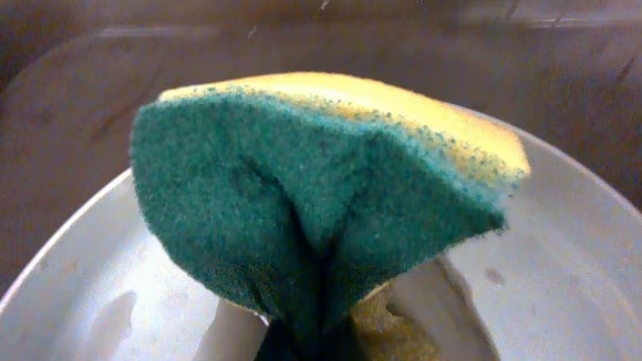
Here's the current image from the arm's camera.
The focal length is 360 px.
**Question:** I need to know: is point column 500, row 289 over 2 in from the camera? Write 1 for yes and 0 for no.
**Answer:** 1

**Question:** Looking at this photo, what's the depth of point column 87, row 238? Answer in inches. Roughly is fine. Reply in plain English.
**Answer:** In camera coordinates, point column 87, row 238 has a depth of 4 in.

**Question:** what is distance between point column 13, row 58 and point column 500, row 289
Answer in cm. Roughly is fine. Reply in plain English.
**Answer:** Point column 13, row 58 and point column 500, row 289 are 16 cm apart.

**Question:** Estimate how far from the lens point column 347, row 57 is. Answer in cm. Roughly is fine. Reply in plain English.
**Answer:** Point column 347, row 57 is at a depth of 12 cm.

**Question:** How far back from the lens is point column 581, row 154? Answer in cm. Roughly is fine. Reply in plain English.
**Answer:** Point column 581, row 154 has a depth from the camera of 12 cm.

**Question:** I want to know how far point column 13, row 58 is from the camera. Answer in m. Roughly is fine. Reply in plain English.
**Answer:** From the lens, point column 13, row 58 is about 0.11 m away.

